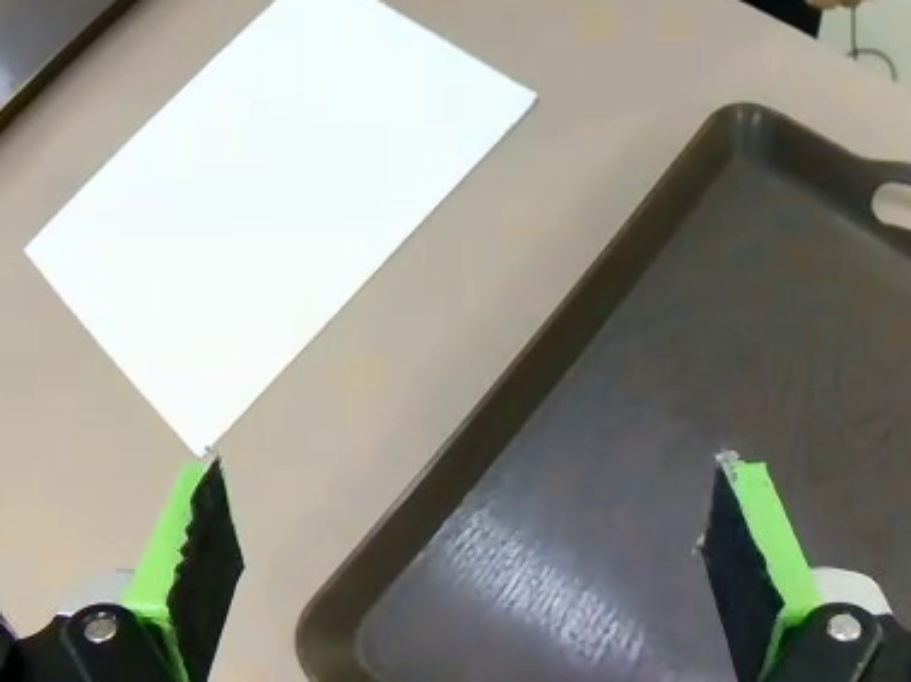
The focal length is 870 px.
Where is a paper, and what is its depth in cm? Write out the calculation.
Pixel: (256, 201)
Opposite edges: (110, 356), (419, 28)
Size in pixels = sqrt((419 - 110)^2 + (356 - 28)^2) = 451 px
True size ≈ 29.4 cm
Distance from the camera = focal length * true size / size in pixels = 870 * 29.4 / 451 = 56.7 cm
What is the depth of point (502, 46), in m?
0.558
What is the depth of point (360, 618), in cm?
40.1
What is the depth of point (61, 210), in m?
0.559
